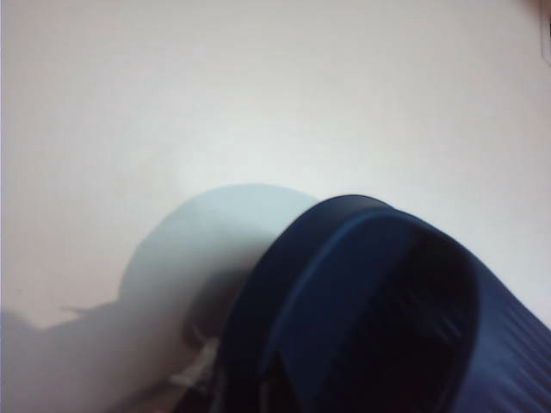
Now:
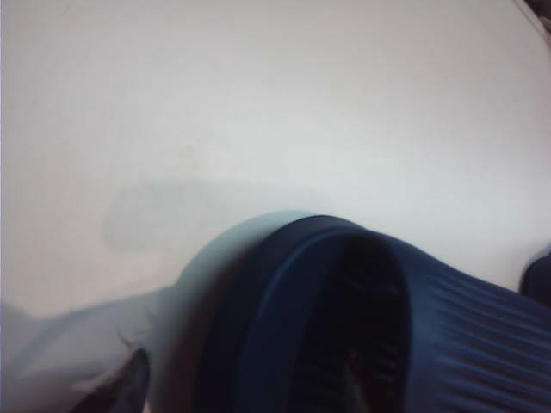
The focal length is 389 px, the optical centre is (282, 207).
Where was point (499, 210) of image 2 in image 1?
[533, 277]
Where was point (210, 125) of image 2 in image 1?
[191, 133]
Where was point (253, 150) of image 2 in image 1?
[234, 163]
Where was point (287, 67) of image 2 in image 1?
[282, 95]
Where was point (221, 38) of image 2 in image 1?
[216, 60]
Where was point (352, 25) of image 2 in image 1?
[358, 68]
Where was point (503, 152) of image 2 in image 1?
[537, 216]
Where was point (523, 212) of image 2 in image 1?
out of view
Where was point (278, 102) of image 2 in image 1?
[268, 125]
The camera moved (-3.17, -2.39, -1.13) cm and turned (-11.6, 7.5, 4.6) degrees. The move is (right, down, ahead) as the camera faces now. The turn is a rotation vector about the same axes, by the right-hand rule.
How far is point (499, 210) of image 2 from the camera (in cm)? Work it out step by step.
In image 1: (533, 277)
Lens distortion: small
Without the rotation = (533, 277) rotated by (11.6, -7.5, -4.6) degrees = (465, 179)
Disparity in x = 465 - 499 = -34 px
Pixels from centre = 465 - 282 = 183 px
Depth = (focal length * move right - pixels from centre * move ahead) / disparity = (389 * (-3.17) - 183 * (-1.13)) / (-34) = (-1233.13 - (-206.79)) / (-34) = -1026.34 / (-34) = 30.2 cm
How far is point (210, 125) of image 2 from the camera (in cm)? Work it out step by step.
In image 1: (191, 133)
Lens distortion: small
Without the rotation = (191, 133) rotated by (11.6, -7.5, -4.6) degrees = (118, 52)
Disparity in x = 118 - 210 = -92 px
Pixels from centre = 118 - 282 = -164 px
Depth = (focal length * move right - pixels from centre * move ahead) / disparity = (389 * (-3.17) - (-164) * (-1.13)) / (-92) = (-1233.13 - 185.32) / (-92) = -1418.45 / (-92) = 15.4 cm
